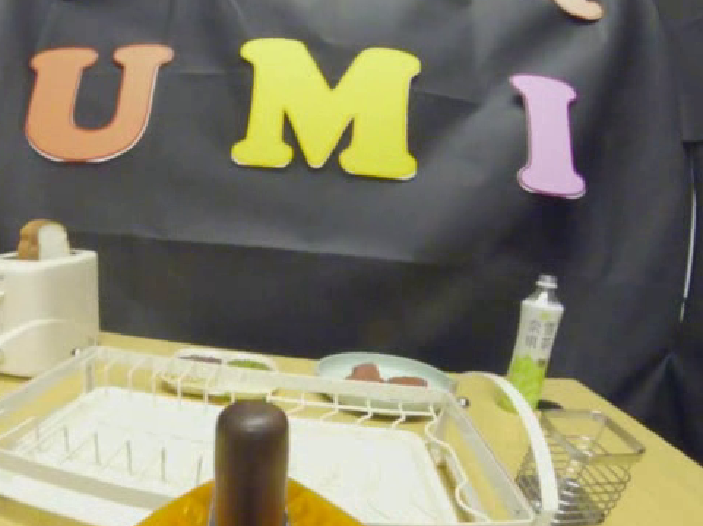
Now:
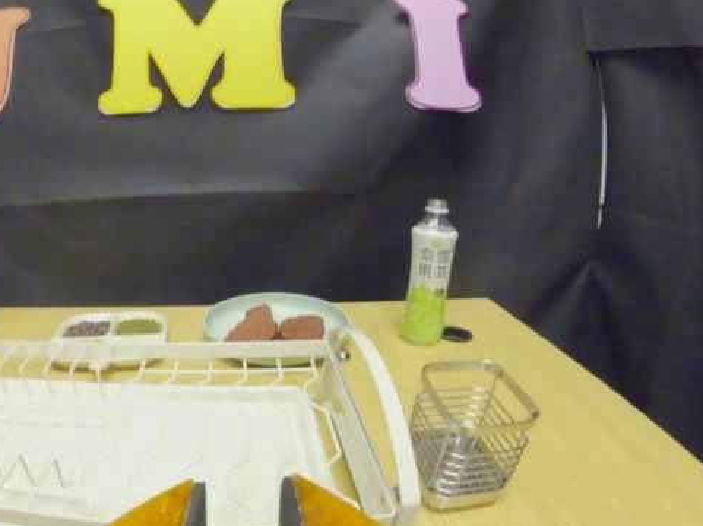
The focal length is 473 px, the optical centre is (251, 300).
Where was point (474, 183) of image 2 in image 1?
[572, 270]
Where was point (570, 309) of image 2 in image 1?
[648, 397]
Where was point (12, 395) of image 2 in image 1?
[134, 403]
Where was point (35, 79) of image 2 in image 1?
[173, 119]
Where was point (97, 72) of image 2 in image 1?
[233, 121]
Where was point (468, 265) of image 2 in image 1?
[562, 346]
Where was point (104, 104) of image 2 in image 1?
[237, 153]
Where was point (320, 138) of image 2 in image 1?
[436, 212]
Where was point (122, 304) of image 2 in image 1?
[230, 347]
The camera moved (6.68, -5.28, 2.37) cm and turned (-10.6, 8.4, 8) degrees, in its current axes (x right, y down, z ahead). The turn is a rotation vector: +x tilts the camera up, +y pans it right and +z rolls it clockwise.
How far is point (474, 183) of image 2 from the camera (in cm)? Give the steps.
In image 1: (572, 270)
Lens distortion: too large to triangulate
Depth by eye: about 83.8 cm
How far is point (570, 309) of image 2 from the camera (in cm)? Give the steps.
In image 1: (648, 397)
Lens distortion: too large to triangulate
Depth by eye: about 94.3 cm
